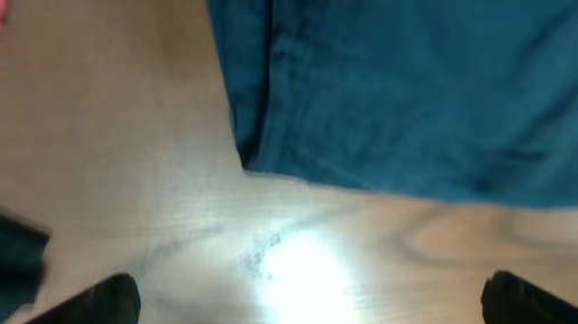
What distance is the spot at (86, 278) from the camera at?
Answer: It's roughly 0.257 m from the lens.
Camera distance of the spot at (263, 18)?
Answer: About 0.228 m.
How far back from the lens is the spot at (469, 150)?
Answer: I'd estimate 0.269 m.
